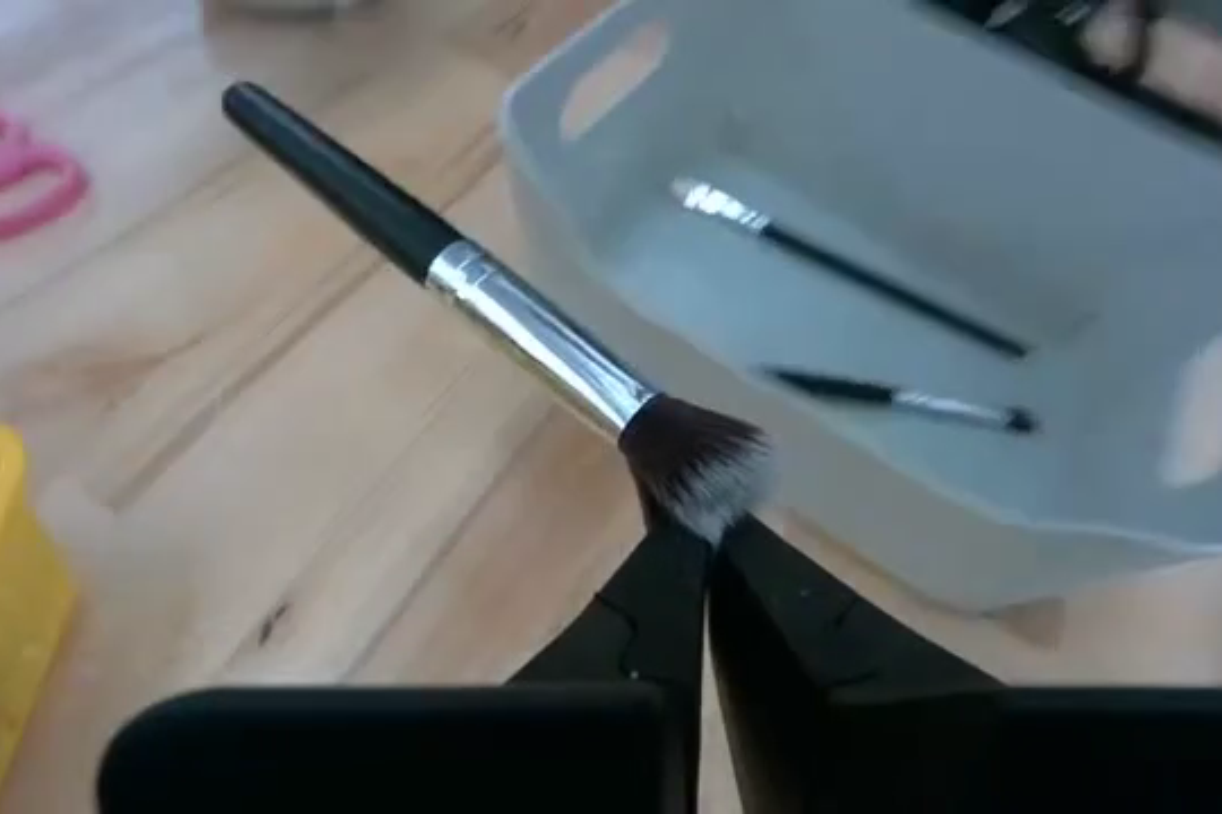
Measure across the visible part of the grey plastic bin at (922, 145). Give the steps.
Physical size ≈ 15.5 cm
Edge pixels: (790, 505), (1017, 52)
Apparent size = √((1017 − 790)² + (505 − 52)²) = 507 px
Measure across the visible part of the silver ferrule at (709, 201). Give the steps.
Physical size ≈ 4.0 cm
Edge pixels: (670, 187), (768, 222)
Apparent size = √((768 − 670)² + (222 − 187)²) = 104 px
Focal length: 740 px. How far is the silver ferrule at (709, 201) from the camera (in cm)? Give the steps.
Depth = focal length × physical size ÷ apparent size = 740 × 4.0 ÷ 104 = 28.5 cm
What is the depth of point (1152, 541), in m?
0.147
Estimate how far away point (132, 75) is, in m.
0.273
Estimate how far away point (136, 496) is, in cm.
19.6
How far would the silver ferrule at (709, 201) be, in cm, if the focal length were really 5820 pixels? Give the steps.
Depth = focal length × physical size ÷ apparent size = 5820 × 4.0 ÷ 104 = 223.8 cm
